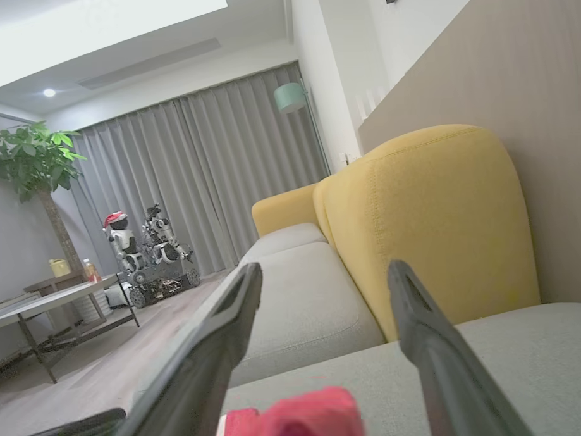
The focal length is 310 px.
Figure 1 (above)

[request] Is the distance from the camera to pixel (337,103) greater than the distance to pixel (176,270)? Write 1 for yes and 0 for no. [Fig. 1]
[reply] 0
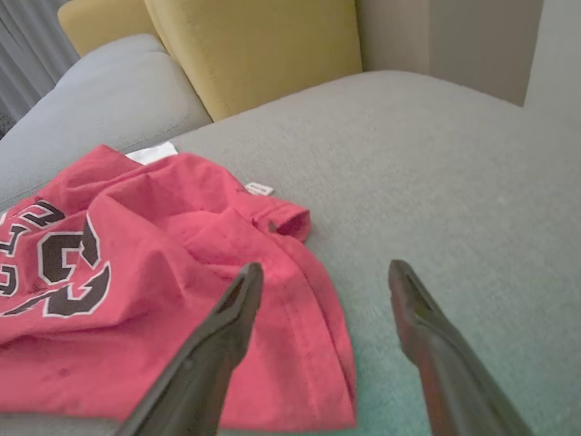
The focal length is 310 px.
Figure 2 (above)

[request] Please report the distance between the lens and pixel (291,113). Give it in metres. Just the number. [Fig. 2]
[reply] 0.39
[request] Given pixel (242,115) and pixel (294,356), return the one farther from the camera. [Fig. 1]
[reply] pixel (242,115)
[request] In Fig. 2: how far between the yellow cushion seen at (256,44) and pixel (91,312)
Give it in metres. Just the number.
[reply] 0.51
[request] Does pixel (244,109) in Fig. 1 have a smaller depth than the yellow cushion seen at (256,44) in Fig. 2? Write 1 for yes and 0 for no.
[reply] 0
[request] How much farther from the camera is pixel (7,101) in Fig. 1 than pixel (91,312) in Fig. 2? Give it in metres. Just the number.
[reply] 3.29
